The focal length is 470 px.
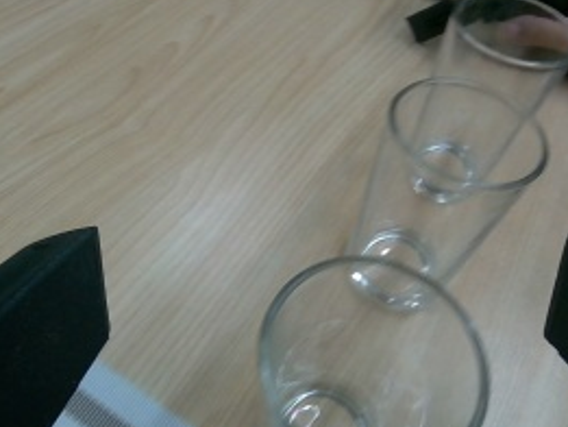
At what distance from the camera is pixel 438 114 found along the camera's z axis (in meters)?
0.22

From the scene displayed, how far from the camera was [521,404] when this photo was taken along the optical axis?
0.23 m

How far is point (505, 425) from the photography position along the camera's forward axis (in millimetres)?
225

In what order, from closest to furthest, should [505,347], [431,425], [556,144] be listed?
1. [431,425]
2. [505,347]
3. [556,144]

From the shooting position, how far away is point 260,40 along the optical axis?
396 mm

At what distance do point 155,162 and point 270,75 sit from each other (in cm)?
12.1

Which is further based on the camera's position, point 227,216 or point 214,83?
point 214,83

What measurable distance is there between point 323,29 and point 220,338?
0.29m

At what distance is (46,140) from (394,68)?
0.27 metres

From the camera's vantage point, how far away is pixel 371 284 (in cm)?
15.9

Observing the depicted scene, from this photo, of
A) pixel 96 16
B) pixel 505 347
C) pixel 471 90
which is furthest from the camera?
pixel 96 16

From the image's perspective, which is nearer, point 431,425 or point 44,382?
point 44,382

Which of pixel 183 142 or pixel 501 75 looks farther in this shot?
pixel 183 142

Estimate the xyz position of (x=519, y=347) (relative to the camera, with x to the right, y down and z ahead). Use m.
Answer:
(0.126, 0.072, 0.250)

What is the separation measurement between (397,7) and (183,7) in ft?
0.64

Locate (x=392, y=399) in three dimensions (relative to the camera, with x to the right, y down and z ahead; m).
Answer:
(0.044, 0.075, 0.187)

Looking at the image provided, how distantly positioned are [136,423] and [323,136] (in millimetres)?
216

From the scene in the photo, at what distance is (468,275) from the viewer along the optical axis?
274mm

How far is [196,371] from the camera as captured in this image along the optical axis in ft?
0.75

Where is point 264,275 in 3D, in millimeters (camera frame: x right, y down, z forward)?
(-11, 35, 264)

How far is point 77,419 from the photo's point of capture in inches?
8.32

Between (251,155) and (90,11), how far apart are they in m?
0.21

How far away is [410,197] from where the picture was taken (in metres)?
0.18
